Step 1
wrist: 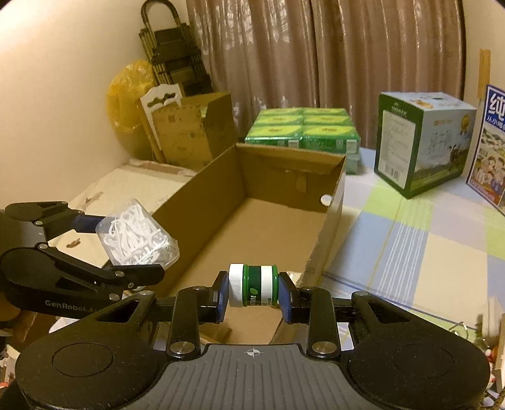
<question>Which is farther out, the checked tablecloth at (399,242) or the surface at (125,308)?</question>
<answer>The checked tablecloth at (399,242) is the more distant one.</answer>
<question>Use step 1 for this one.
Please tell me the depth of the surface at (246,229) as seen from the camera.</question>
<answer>That's 45.1 cm.</answer>
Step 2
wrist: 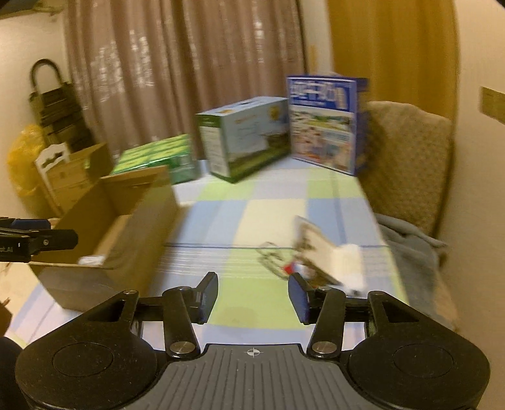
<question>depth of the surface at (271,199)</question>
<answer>Estimated at 61.3 cm.</answer>
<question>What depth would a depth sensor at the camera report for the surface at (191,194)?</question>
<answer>68.6 cm from the camera.</answer>
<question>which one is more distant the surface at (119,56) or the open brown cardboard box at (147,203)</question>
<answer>I think the surface at (119,56).</answer>
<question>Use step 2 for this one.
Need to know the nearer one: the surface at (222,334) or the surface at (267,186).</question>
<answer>The surface at (222,334) is nearer.</answer>
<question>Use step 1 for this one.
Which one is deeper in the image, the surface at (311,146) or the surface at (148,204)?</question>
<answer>That would be the surface at (148,204).</answer>
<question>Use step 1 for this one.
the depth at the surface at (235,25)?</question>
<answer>Looks like 136.9 cm.</answer>
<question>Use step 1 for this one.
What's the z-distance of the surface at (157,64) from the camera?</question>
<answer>143.3 cm or so.</answer>
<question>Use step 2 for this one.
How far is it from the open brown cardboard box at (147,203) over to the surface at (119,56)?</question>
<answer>~166.4 cm</answer>
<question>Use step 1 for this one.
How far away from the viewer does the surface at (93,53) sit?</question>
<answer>I'd estimate 107.5 cm.</answer>
